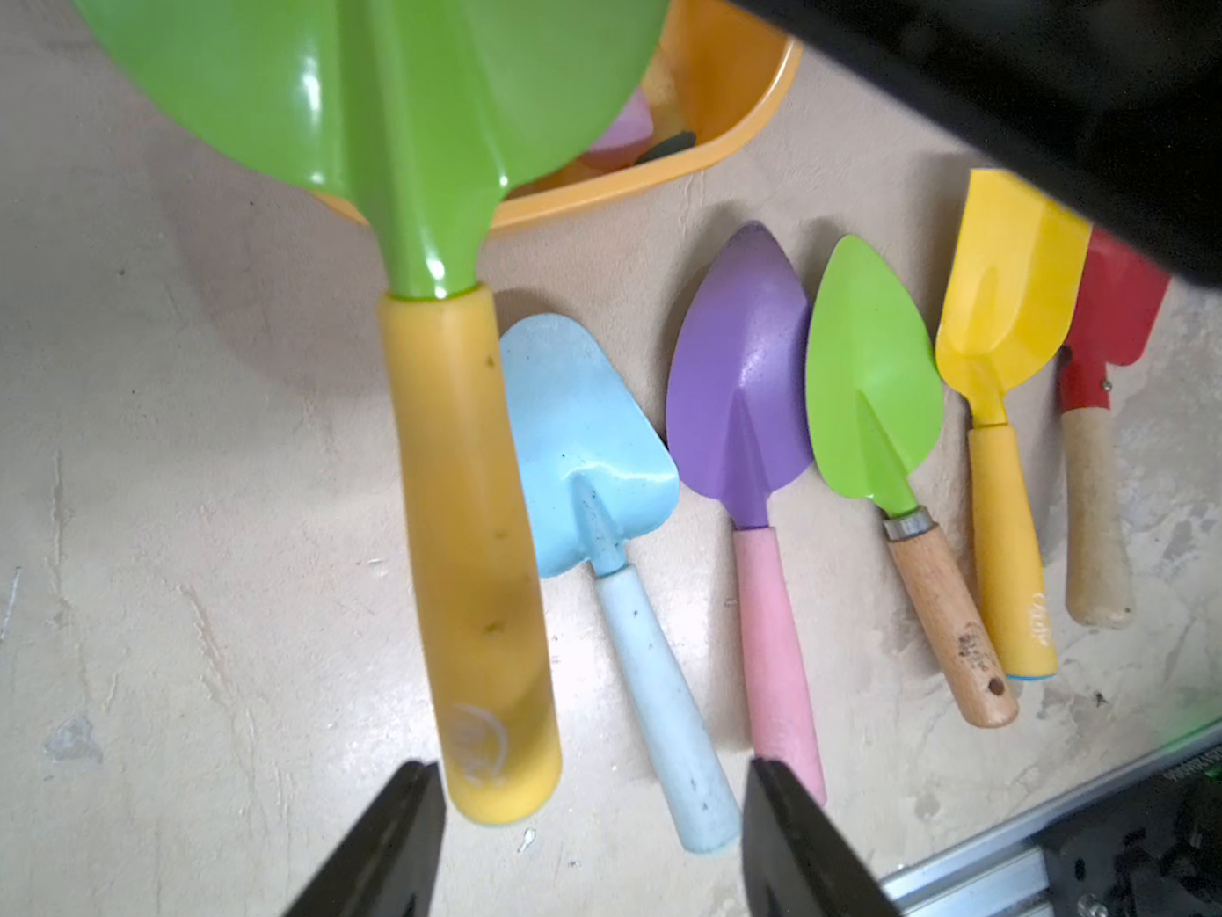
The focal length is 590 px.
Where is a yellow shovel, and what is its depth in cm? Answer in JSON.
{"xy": [1020, 257], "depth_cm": 24.7}
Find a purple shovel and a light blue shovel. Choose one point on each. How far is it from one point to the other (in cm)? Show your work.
Purple shovel: at (738, 436), depth ≈ 23.9 cm
Light blue shovel: at (598, 473), depth ≈ 22.5 cm
Offset in the image plane ≈ 5.8 cm
Depth offset = 23.9 − 22.5 = 1.4 cm
Straight-line distance = √(offset in the image plane² + depth offset²) = √(5.8² + 1.4²) = 6.0 cm
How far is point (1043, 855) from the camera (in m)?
0.295
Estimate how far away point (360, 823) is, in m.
0.076
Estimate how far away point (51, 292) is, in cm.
19.3
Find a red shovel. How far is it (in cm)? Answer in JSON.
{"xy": [1119, 297], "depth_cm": 26.7}
